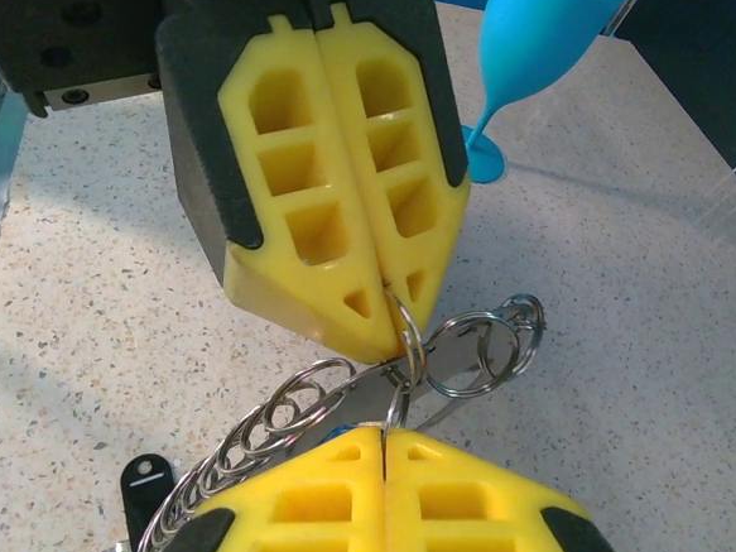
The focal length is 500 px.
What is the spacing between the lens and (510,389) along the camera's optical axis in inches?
12.38

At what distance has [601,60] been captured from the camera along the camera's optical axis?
64.0 centimetres

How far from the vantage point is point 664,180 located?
1.681 ft

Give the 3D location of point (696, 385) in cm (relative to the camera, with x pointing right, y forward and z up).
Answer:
(24.4, 35.9, -8.2)

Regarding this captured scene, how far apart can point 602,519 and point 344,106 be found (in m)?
0.29

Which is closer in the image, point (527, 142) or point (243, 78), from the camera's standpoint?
point (243, 78)

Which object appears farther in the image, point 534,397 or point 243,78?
point 534,397

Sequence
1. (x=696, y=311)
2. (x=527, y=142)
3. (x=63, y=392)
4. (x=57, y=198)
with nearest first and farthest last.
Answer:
1. (x=63, y=392)
2. (x=57, y=198)
3. (x=696, y=311)
4. (x=527, y=142)

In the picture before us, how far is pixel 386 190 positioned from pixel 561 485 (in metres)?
0.26

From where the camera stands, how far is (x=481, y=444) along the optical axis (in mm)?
288

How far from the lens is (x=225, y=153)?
0.264ft

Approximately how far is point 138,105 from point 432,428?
1.011 feet

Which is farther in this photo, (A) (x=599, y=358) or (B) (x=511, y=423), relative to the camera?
(A) (x=599, y=358)

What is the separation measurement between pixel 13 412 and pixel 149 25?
0.22 m

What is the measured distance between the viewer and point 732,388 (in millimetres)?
368

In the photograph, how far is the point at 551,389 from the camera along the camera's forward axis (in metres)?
0.32

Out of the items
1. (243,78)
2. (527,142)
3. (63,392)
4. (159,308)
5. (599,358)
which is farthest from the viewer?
(527,142)

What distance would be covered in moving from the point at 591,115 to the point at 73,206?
0.52 meters

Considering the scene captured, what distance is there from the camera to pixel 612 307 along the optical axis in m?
0.38

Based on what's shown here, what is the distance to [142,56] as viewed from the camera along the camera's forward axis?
10.2cm

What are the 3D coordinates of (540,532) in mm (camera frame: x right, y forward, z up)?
(20, 58, -30)

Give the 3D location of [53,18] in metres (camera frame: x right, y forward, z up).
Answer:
(-0.055, 0.086, 0.045)

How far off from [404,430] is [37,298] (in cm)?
25.5
